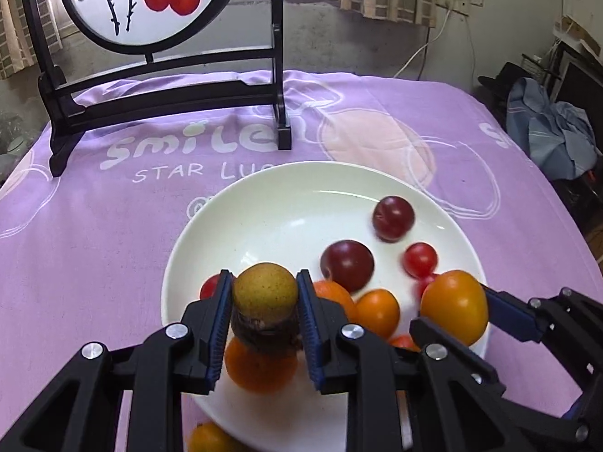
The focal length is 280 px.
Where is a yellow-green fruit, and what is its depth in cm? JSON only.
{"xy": [266, 291], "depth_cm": 10.5}
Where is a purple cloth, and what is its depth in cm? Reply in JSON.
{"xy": [61, 268], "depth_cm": 22.6}
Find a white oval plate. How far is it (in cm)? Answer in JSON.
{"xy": [281, 215], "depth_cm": 25.6}
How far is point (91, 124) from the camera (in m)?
0.37
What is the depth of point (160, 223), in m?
0.26
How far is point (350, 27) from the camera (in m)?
0.81
